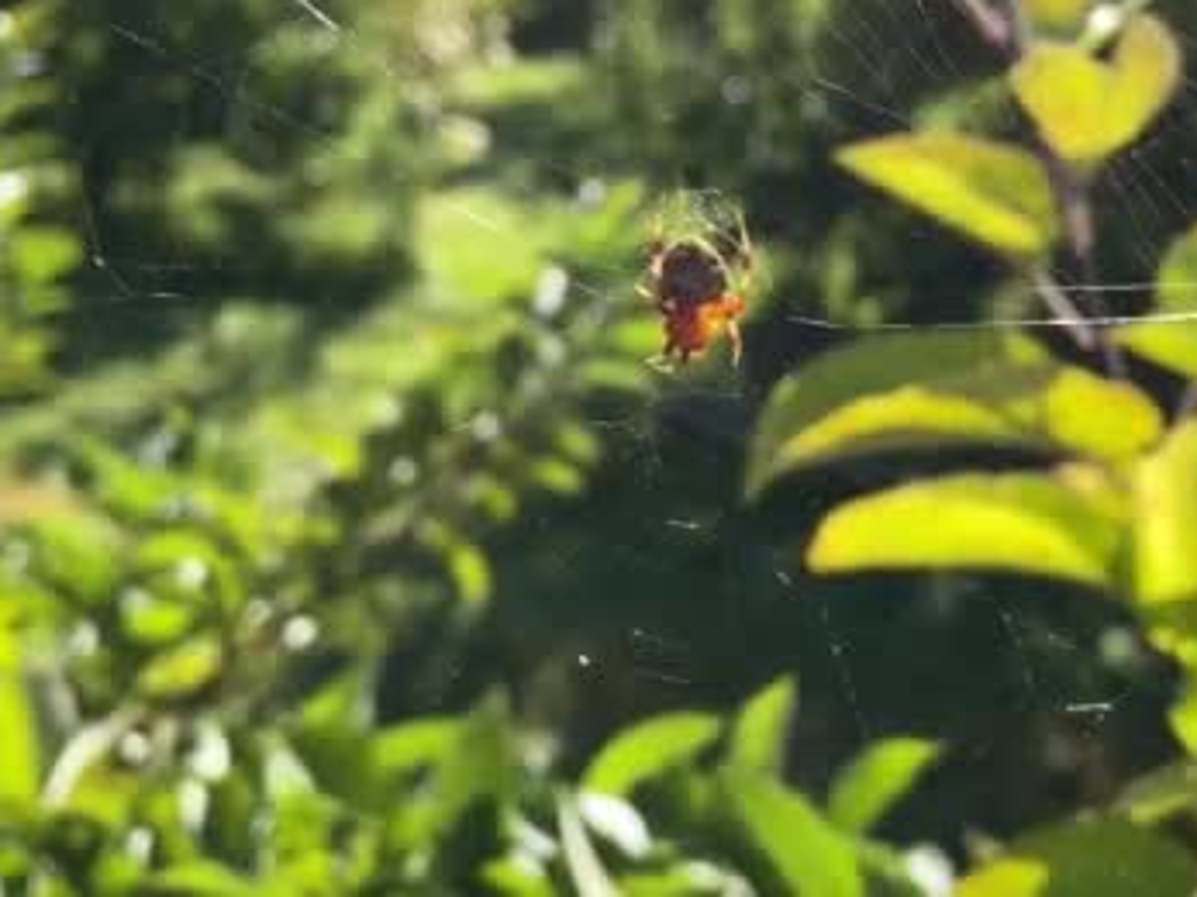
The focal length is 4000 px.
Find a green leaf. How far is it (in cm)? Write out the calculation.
Position in the image: (943, 405)
Opposite edges: (764, 408), (1146, 398)
Apparent size = sqrt((1146 - 764)^2 + (408 - 398)^2) = 382 px
Actual size: about 7.3 cm
Distance = focal length * actual size / apparent size = 4000 * 7.3 / 382 = 76.4 cm
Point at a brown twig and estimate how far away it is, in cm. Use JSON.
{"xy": [1008, 43], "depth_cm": 67.8}
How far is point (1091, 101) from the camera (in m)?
0.676
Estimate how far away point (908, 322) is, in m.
0.738
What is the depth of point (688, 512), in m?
0.825
